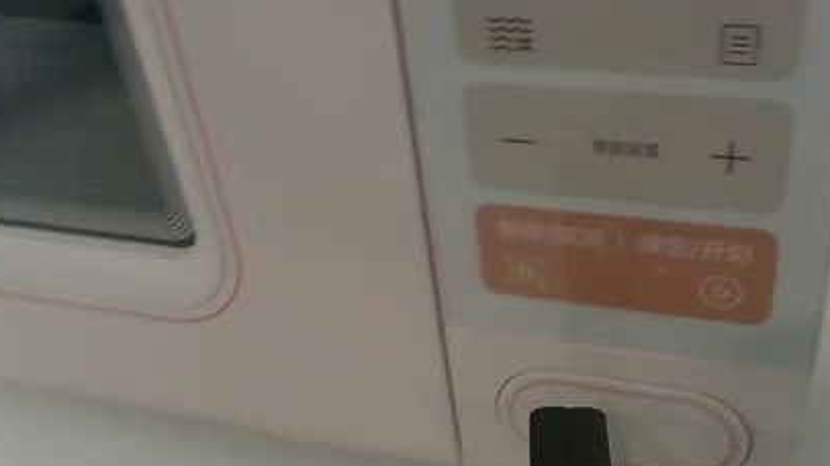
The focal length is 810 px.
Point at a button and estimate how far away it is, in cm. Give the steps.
Pixel: (694, 152)
Edge pixels: (468, 139), (788, 158)
Size in the image = sqrt((788 - 468)^2 + (158 - 139)^2) = 321 px
Real size ≈ 5.9 cm
Depth = focal length * real size / size in the image = 810 * 5.9 / 321 = 14.9 cm
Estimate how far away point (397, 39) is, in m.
0.149
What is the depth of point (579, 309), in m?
0.170
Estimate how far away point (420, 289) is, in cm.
18.0
